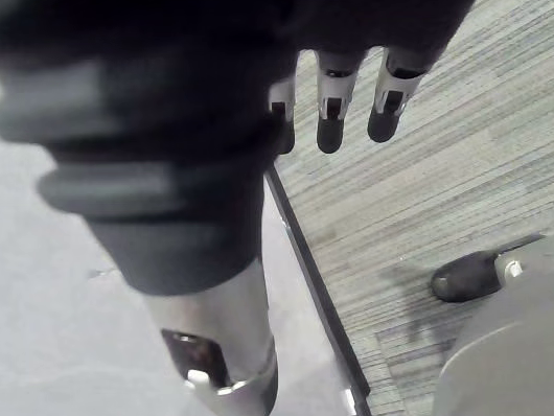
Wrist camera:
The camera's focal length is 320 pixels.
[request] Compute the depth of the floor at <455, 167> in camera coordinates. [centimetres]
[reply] 58.5
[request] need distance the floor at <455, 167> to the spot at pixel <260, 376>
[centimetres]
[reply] 62.2
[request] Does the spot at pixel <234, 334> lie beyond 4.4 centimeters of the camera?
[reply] Yes
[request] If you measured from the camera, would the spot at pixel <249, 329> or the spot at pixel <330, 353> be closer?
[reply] spot at pixel <249, 329>
